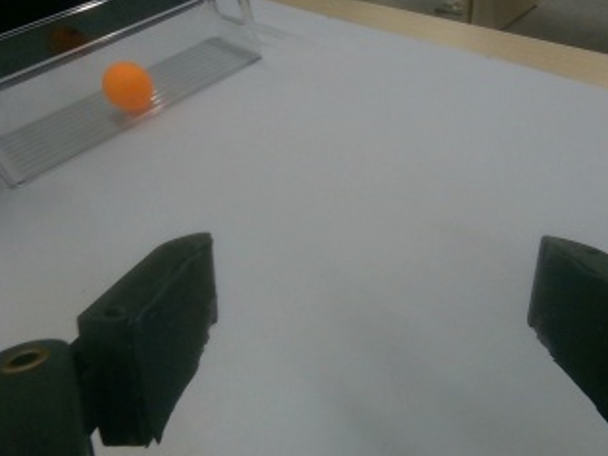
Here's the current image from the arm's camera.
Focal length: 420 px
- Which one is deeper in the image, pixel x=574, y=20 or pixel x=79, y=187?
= pixel x=574, y=20
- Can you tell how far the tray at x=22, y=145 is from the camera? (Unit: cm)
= 37.9
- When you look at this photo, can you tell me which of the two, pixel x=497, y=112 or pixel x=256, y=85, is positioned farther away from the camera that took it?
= pixel x=256, y=85
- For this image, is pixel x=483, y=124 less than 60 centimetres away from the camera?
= Yes.
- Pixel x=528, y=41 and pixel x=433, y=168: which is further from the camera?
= pixel x=528, y=41
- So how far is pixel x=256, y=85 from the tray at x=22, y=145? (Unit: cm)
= 21.0
